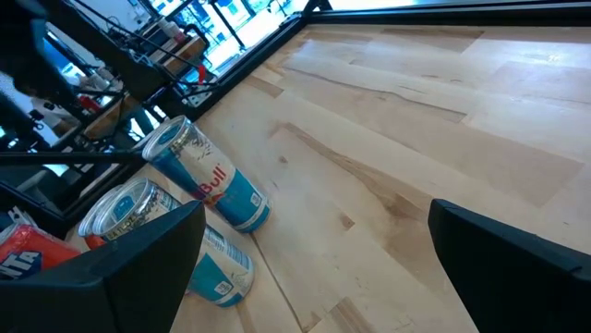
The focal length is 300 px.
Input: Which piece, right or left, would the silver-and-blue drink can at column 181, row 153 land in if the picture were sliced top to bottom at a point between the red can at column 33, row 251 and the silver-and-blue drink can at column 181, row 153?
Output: Right.
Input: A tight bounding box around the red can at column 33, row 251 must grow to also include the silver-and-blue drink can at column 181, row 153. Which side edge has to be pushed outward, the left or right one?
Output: Right.
